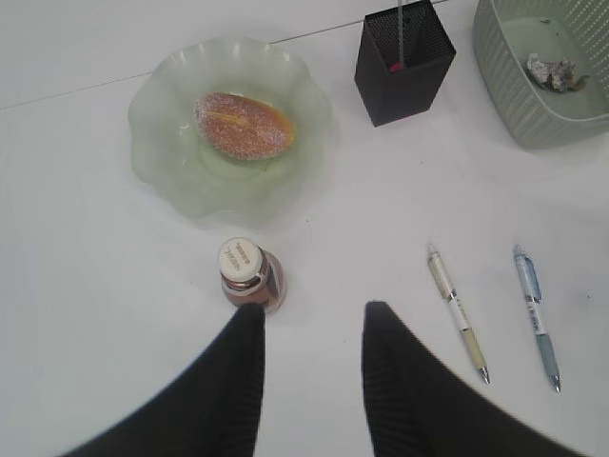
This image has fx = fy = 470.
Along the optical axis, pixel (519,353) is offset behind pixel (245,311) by 37 centimeters.
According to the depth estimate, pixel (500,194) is 53 centimeters from the camera.
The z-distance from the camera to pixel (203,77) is 55 centimeters.
